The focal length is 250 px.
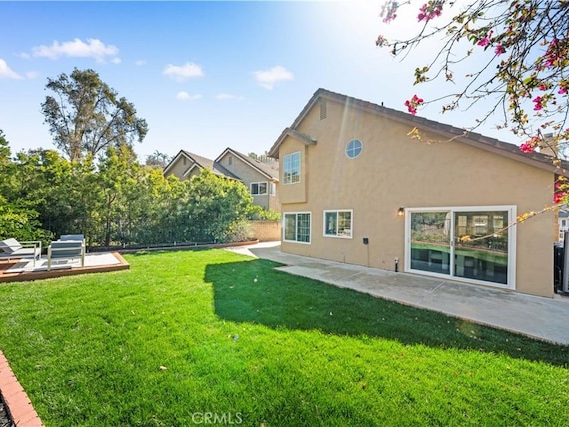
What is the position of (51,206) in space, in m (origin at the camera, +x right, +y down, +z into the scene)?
(-11.22, -0.35, 11.93)

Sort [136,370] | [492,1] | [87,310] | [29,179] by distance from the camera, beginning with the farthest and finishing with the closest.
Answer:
[29,179]
[87,310]
[136,370]
[492,1]

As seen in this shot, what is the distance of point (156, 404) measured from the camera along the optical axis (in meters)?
2.82

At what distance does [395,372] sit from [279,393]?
1.68 m

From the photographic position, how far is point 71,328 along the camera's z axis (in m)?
4.58

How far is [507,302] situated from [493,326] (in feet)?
6.87

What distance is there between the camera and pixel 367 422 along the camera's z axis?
267cm

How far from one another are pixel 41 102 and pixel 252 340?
110ft

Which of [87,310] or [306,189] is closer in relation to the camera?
[87,310]

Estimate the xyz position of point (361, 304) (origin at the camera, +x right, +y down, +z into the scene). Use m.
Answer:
(1.90, 2.24, 6.31)

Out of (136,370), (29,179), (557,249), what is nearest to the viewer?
(136,370)

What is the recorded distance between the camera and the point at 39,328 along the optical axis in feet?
14.9

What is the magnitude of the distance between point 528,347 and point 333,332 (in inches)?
129

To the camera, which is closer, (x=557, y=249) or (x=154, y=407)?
(x=154, y=407)

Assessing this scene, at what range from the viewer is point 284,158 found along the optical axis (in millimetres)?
14891

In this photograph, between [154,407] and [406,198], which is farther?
[406,198]

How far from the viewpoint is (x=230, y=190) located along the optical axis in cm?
1773

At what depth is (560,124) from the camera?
3.49m

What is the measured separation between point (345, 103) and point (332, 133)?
1449 millimetres

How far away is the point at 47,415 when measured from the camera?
262 centimetres

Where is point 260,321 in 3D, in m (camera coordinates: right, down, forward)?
(-0.49, 2.19, 5.14)

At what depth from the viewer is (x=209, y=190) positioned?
55.8ft

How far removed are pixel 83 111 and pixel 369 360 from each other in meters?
34.0
